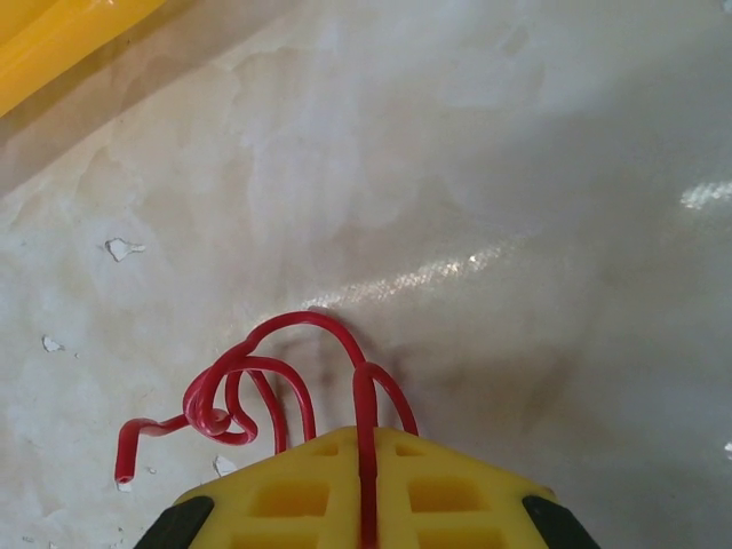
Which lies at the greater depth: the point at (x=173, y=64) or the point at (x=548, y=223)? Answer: the point at (x=173, y=64)
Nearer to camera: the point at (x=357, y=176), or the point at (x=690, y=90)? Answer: the point at (x=690, y=90)
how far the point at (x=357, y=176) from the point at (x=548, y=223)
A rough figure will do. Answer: 4 cm
